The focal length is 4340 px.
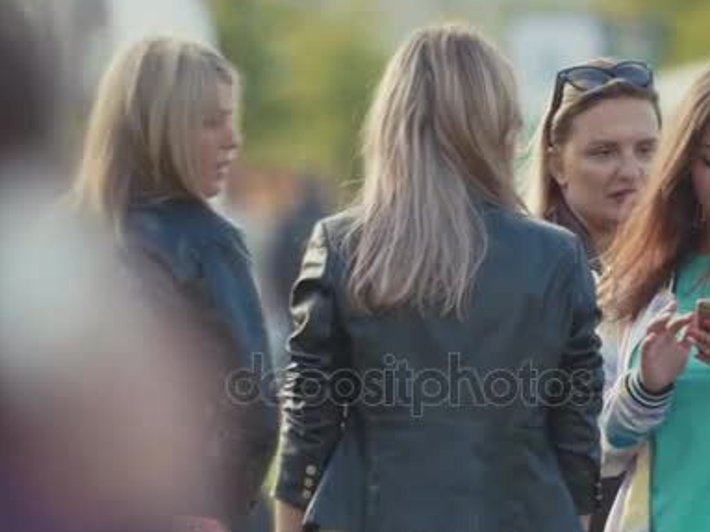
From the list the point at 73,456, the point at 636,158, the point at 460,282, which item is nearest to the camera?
the point at 73,456

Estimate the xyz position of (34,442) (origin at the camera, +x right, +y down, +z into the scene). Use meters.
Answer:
(-0.27, 0.15, 3.65)

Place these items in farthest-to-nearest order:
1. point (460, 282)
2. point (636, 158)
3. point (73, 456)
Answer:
point (636, 158), point (460, 282), point (73, 456)

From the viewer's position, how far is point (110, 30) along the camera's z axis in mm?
21424

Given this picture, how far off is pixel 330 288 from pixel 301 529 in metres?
0.53

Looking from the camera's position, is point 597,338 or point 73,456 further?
point 597,338

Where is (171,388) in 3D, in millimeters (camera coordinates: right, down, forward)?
(-167, 111, 3946)

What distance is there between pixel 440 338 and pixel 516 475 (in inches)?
12.4

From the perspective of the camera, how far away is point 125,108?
11.0 metres

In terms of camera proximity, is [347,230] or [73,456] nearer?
[73,456]

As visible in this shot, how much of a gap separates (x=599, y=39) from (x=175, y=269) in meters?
39.6

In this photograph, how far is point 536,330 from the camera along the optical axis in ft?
27.6

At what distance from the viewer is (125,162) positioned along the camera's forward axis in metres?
10.9

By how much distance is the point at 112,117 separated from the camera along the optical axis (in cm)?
1100

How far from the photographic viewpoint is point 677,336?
865 centimetres

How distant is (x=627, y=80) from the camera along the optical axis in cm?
1060

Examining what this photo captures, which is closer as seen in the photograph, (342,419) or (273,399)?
(342,419)

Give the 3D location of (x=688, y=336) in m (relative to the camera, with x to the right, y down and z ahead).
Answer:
(0.66, 0.14, 8.51)

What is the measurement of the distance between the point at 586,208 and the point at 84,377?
23.0 feet

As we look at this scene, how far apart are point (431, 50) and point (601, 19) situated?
4459 centimetres

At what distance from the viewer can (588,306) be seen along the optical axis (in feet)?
28.0

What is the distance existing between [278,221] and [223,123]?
24.0 m

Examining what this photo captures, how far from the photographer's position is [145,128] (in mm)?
10906
